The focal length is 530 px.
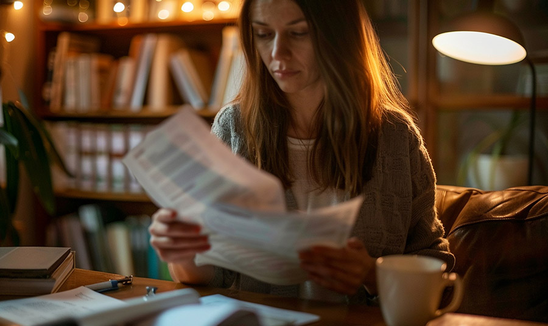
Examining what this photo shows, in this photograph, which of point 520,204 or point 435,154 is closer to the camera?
point 520,204

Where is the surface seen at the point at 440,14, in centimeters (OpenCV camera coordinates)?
(62, -55, 197)

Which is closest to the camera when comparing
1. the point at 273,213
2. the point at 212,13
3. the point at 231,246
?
the point at 273,213

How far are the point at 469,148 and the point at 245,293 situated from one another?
4.58 ft

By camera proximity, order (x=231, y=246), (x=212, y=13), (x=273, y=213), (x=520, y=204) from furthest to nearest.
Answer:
(x=212, y=13), (x=520, y=204), (x=231, y=246), (x=273, y=213)

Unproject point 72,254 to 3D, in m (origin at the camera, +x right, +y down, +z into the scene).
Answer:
(-0.39, 0.18, 1.03)

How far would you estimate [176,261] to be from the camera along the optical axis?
86cm

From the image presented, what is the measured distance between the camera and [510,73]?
6.31ft

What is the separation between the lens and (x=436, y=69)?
198 cm

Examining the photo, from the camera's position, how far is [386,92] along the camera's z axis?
51.1 inches

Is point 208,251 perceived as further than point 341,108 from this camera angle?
No

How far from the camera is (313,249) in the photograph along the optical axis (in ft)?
2.46

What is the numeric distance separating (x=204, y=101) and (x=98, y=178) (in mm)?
656

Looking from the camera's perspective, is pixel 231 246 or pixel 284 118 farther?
pixel 284 118

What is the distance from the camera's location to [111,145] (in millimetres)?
2473

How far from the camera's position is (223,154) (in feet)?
2.19

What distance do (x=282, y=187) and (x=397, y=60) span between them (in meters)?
1.05

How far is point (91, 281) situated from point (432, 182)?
2.43ft

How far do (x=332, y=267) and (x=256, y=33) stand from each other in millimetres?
587

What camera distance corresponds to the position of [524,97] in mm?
1902

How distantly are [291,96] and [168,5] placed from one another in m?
1.35

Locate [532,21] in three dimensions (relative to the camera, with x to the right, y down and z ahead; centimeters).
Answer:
(91, -50, 187)

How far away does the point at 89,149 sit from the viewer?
2.51m
